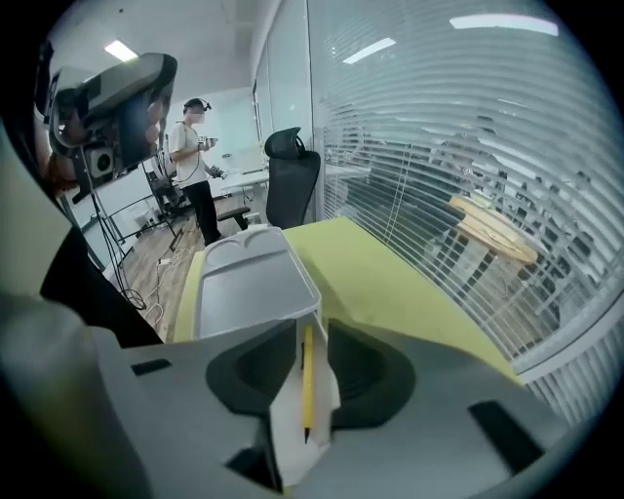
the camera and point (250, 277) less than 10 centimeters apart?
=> No
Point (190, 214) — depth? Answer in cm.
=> Its depth is about 265.5 centimeters.
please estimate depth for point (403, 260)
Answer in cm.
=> Looks like 37.1 centimeters.
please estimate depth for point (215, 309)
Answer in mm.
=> Around 190 millimeters.
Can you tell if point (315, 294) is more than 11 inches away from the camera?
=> No
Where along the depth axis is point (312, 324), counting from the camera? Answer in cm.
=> Approximately 19.8 centimeters.
